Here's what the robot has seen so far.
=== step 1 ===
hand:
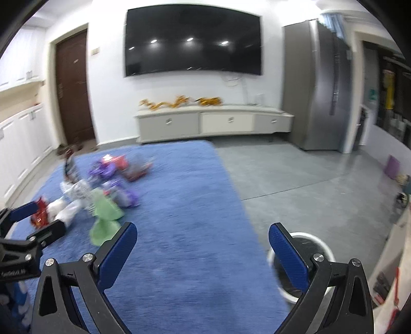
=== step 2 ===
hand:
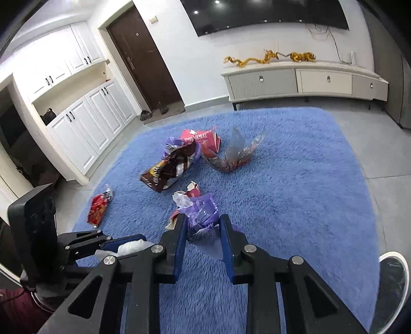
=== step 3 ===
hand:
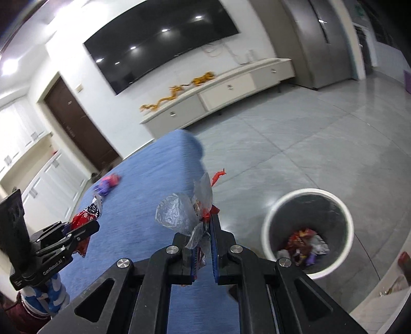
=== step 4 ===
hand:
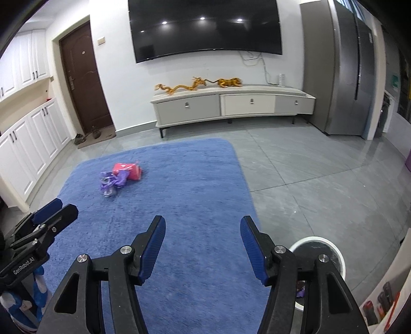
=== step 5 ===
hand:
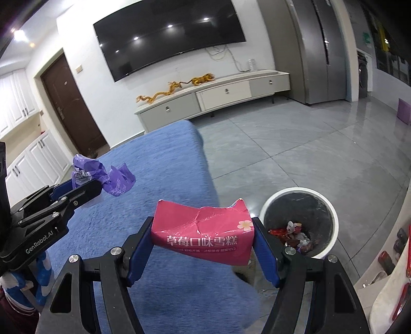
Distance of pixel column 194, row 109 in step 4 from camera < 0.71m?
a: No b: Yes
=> a
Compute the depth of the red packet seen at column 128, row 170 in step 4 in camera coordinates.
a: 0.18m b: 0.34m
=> b
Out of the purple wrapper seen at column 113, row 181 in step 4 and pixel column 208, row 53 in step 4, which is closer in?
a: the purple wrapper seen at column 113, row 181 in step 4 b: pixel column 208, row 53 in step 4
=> a
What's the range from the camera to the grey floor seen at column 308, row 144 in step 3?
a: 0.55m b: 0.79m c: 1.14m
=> b
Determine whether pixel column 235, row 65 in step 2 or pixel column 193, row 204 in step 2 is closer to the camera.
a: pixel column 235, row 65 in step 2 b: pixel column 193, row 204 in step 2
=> b
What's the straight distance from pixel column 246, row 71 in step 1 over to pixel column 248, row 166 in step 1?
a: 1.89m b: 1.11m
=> b
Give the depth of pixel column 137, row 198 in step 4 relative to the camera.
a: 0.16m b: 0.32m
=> b
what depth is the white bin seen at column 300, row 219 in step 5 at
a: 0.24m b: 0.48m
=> b
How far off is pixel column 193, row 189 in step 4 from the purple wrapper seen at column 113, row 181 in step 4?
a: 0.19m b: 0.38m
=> a
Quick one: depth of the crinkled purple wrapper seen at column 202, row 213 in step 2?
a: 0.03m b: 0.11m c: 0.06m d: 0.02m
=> b
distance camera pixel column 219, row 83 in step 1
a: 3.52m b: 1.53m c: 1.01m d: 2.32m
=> b
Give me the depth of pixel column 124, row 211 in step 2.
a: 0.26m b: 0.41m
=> a
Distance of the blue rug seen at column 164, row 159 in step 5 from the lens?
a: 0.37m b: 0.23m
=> a
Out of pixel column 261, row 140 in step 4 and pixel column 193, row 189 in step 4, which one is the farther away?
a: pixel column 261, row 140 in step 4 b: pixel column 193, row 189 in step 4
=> a
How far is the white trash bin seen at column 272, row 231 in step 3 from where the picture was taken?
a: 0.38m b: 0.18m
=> a
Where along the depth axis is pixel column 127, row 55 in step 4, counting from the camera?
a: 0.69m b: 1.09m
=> b
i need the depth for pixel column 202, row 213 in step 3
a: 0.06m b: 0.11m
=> b
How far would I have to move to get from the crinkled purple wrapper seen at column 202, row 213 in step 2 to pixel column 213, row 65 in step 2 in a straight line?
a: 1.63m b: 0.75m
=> a
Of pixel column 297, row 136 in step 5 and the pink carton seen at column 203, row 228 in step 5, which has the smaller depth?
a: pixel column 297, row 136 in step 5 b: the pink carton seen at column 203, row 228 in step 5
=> b
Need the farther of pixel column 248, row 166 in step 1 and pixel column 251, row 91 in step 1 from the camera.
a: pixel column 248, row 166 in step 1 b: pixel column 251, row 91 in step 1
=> b
